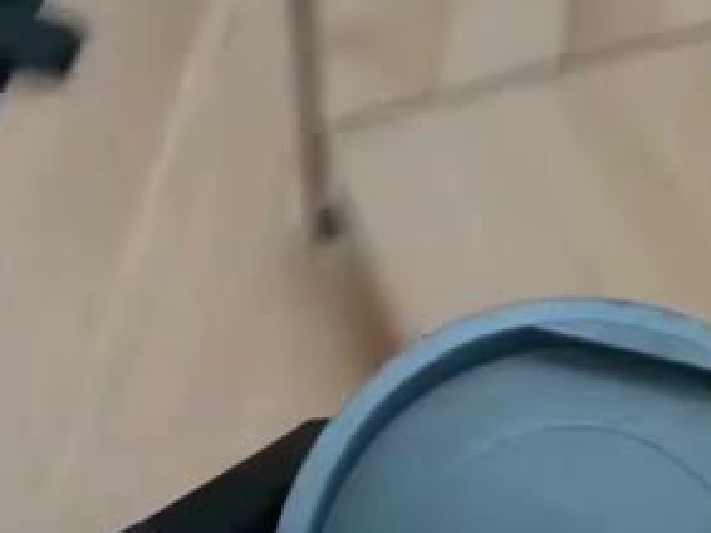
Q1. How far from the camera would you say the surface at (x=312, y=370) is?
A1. Somewhere near 25.3 centimetres.

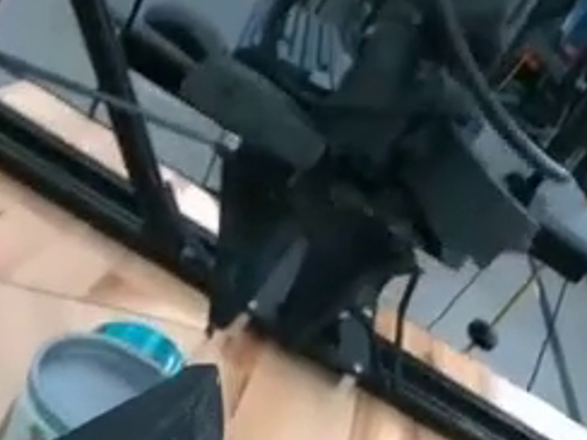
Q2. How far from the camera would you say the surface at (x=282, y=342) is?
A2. Somewhere near 67.5 centimetres.

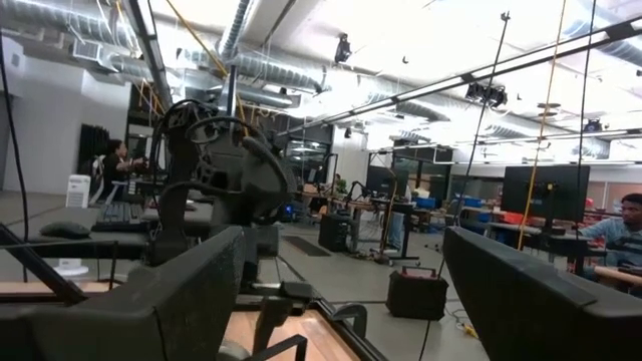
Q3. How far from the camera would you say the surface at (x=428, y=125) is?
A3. Somewhere near 505.2 centimetres.

